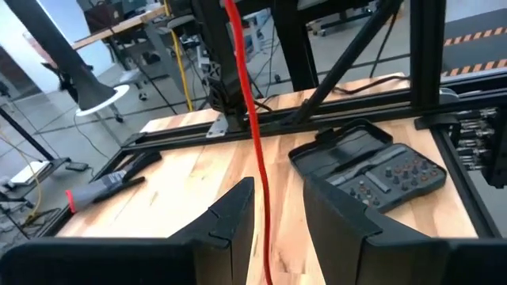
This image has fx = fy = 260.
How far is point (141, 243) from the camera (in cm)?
3.5
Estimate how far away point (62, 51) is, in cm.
163.2
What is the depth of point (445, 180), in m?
0.333
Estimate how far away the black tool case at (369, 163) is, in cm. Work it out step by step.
Real size ≈ 19.8 cm
Edge pixels: (315, 140), (432, 191)
Size in pixels = √((432 − 315)² + (191 − 140)²) = 128 px
Distance = focal length × real size / size in pixels = 260 × 19.8 / 128 = 40.2 cm
